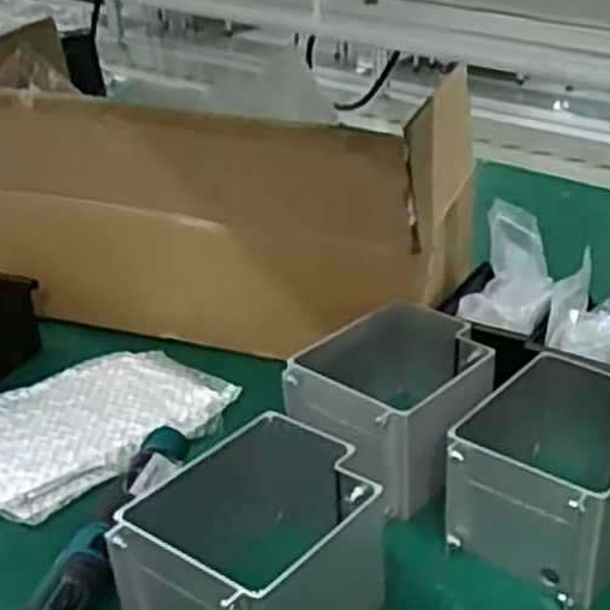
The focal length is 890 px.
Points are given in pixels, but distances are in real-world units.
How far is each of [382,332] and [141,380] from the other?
0.238 m

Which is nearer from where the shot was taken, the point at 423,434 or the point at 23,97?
the point at 423,434

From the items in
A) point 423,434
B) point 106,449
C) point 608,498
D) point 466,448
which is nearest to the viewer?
point 608,498

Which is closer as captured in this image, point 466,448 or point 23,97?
point 466,448

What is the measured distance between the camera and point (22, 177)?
3.114 feet

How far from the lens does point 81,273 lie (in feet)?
3.269

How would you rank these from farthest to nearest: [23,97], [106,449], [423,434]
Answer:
[23,97], [106,449], [423,434]

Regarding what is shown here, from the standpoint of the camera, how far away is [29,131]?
89.6 cm

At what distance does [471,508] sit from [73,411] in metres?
0.392

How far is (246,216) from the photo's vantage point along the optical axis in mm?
849

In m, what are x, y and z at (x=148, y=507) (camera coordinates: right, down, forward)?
(-0.103, 0.137, 0.608)

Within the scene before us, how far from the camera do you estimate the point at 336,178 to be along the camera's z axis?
0.784m

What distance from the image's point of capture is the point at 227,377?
0.878 meters

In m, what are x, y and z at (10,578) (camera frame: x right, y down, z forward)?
(-0.216, 0.204, 0.683)

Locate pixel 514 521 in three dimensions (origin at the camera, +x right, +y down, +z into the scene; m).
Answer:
(0.150, 0.156, 0.615)

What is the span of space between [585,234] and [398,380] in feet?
1.757

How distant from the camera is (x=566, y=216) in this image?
4.108ft

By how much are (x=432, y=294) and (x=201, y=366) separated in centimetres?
23.9

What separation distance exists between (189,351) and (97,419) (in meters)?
0.129

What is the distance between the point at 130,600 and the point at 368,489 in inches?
6.82

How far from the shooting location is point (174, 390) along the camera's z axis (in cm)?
85.7

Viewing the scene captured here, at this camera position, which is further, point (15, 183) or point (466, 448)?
point (15, 183)

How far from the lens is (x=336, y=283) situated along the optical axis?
0.856m
